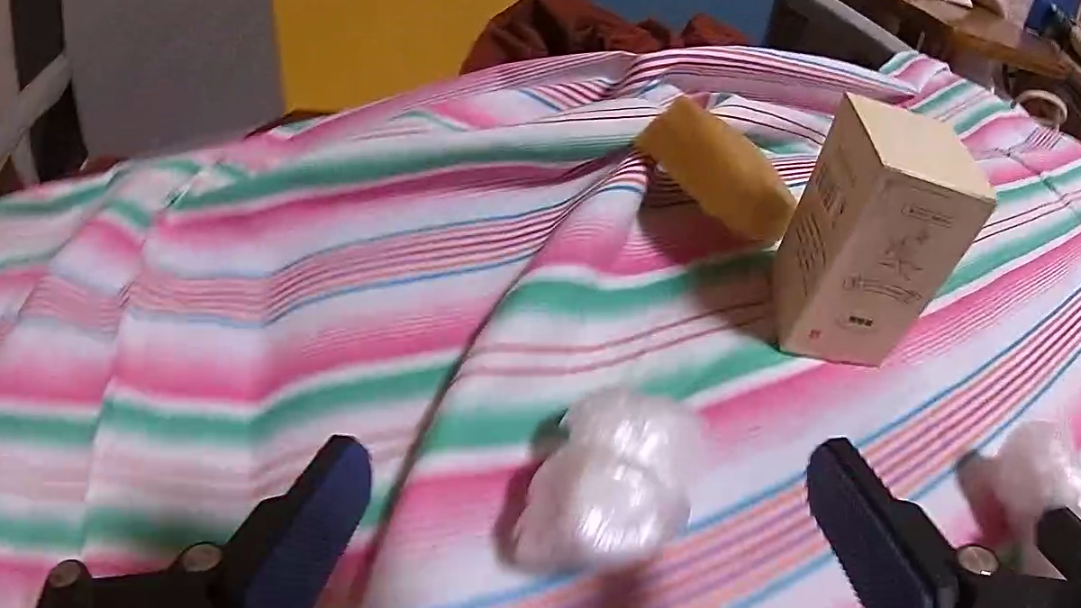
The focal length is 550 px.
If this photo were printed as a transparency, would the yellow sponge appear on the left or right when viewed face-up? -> right
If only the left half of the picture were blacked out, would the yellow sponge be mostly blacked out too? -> no
